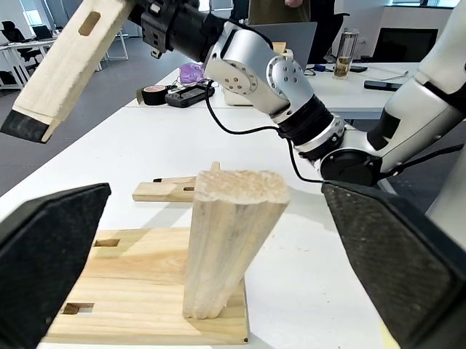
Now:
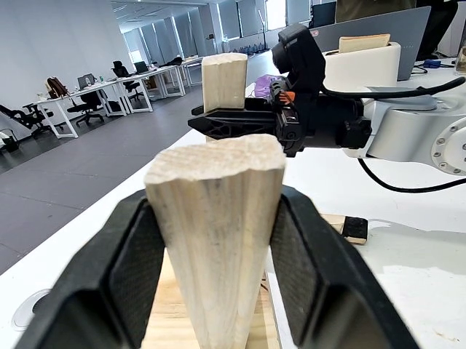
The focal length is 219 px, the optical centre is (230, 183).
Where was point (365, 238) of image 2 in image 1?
hidden
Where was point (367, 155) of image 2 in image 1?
moved
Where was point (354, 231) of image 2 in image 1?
hidden
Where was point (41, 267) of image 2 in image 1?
out of view
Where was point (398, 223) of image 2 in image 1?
hidden
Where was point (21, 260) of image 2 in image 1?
out of view
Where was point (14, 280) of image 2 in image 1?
out of view
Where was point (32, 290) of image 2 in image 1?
out of view
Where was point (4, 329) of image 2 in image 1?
out of view
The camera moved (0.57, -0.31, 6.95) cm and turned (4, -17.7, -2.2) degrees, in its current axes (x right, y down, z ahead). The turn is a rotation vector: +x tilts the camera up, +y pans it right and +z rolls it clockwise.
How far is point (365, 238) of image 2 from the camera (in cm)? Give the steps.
Match in image 1: hidden, so can't triangulate
Depth by eye ≈ 25.5 cm
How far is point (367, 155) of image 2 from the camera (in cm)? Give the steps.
Match in image 1: it moved, so can't triangulate
Depth by eye ≈ 21.7 cm
